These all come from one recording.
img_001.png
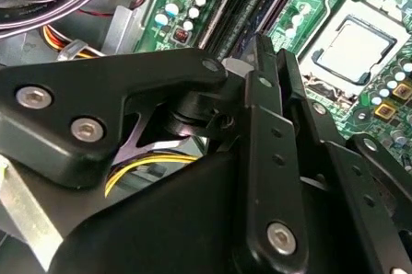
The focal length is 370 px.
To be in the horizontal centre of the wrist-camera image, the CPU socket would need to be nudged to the left.
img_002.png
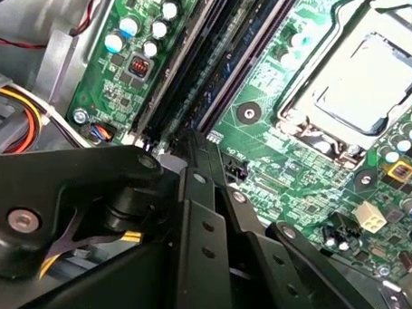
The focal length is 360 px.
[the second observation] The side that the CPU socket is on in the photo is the right.
